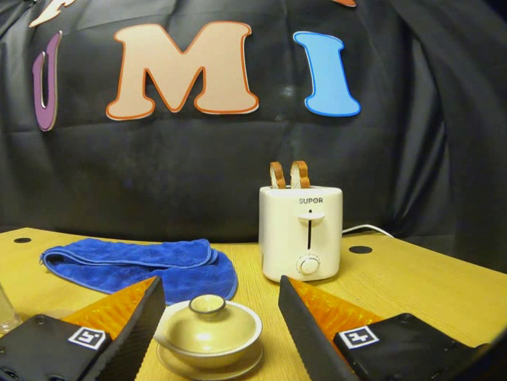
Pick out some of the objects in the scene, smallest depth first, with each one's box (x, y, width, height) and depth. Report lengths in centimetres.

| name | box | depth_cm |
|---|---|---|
| lidded ceramic bowl | [155, 295, 107, 74] | 14.0 |
| white toaster | [259, 186, 84, 96] | 32.7 |
| blue towel | [40, 239, 197, 66] | 36.6 |
| bread slice | [269, 162, 17, 27] | 42.3 |
| bread slice | [290, 160, 20, 28] | 42.8 |
| purple letter U | [32, 31, 30, 101] | 48.3 |
| orange letter M | [106, 21, 153, 99] | 52.2 |
| blue letter I | [293, 32, 68, 84] | 53.8 |

